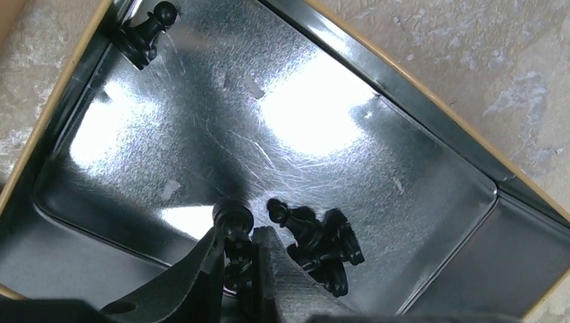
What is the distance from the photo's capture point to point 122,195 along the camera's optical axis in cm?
15.1

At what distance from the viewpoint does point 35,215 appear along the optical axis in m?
0.140

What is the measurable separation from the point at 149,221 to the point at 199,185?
0.026 metres

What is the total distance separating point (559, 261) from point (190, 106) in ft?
0.527

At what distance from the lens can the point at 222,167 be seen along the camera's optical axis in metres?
0.157

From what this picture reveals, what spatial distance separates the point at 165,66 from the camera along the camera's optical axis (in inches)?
5.46

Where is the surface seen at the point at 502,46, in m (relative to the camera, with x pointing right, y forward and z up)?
(0.095, 0.173, 0.050)

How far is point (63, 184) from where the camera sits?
0.144 m

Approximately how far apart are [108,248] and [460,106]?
165 millimetres

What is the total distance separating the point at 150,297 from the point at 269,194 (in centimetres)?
9.4

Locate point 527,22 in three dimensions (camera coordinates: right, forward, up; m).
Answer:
(0.105, 0.171, 0.060)

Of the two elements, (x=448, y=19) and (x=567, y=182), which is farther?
(x=567, y=182)

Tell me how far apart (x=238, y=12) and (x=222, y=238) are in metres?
0.080

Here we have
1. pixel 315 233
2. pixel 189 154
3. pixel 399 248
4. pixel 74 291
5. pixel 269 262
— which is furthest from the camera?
pixel 399 248

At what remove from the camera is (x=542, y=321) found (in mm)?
246

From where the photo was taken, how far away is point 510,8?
0.549 feet

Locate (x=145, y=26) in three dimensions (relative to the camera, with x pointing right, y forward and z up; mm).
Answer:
(-47, 126, 45)

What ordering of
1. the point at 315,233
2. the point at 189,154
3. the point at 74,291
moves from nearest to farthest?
the point at 74,291 < the point at 189,154 < the point at 315,233

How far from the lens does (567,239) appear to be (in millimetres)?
160

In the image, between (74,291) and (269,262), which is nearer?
(269,262)

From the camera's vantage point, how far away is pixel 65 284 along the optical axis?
12.4cm

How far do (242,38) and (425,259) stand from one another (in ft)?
0.472

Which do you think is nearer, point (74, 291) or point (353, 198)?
point (74, 291)
